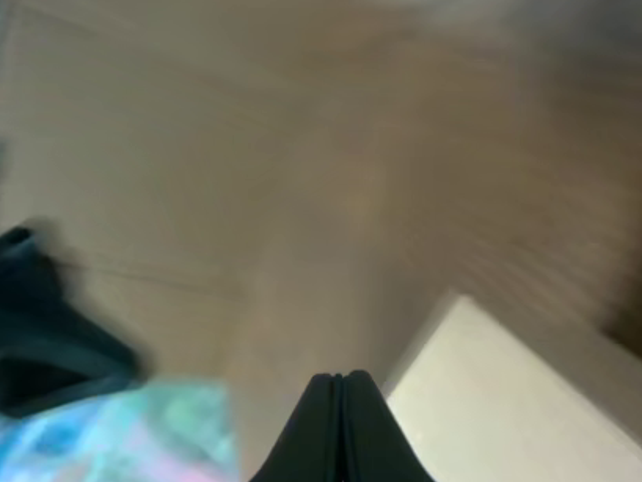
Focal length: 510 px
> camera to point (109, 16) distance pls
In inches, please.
Approximately 31.5 in
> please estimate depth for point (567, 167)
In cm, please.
Approximately 32.3 cm
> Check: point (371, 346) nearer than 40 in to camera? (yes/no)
Yes
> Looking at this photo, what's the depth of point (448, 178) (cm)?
Approximately 44.2 cm
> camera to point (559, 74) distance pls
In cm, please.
Approximately 34.4 cm
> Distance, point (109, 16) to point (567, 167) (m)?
Approximately 0.753 m
